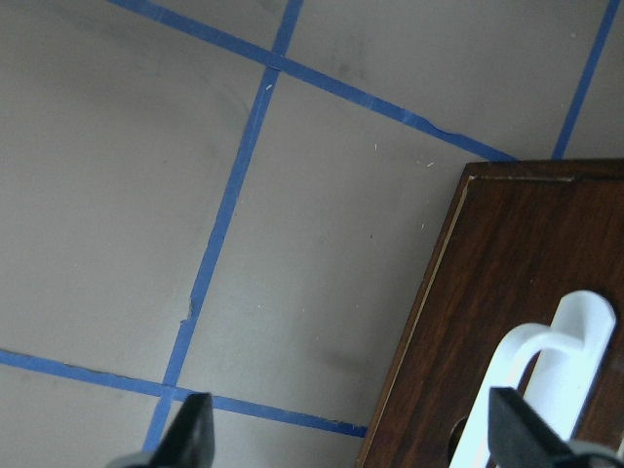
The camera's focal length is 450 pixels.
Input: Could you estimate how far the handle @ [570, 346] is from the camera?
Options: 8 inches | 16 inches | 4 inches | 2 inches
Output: 8 inches
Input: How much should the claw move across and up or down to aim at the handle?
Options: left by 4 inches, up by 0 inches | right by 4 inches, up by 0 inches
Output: right by 4 inches, up by 0 inches
